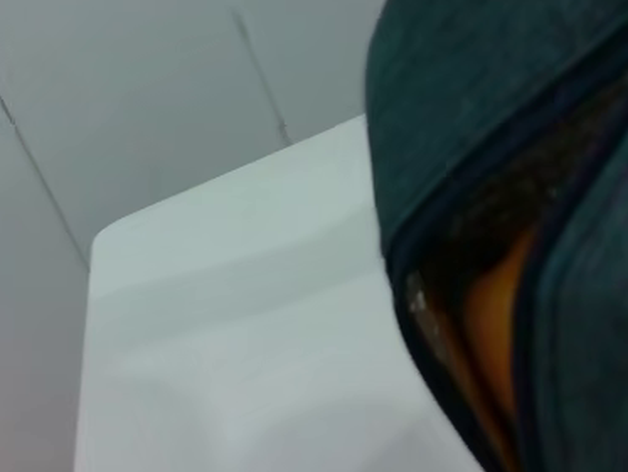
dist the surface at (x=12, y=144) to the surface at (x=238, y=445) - 35.8 in.
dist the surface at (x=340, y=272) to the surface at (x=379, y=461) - 6.0 in.
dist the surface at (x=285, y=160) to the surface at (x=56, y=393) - 32.9 in.
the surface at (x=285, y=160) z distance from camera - 27.3 in.
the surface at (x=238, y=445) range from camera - 16.9 in.
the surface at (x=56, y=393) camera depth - 55.4 in.
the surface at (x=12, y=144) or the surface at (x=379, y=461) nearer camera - The surface at (x=379, y=461).
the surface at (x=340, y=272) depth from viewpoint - 20.7 in.
